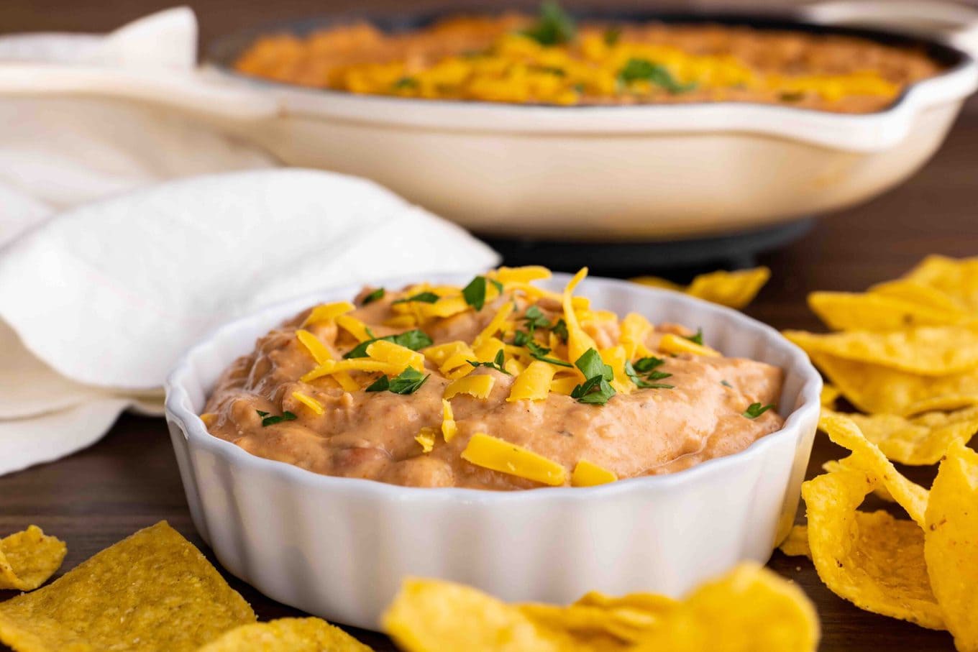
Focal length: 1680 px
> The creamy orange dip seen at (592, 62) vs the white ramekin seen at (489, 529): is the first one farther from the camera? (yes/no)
yes
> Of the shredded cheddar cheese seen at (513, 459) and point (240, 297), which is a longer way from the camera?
point (240, 297)
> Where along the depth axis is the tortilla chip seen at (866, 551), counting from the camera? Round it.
~34 cm
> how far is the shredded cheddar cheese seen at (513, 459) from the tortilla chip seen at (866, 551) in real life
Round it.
~8 cm
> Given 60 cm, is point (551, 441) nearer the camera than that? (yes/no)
yes
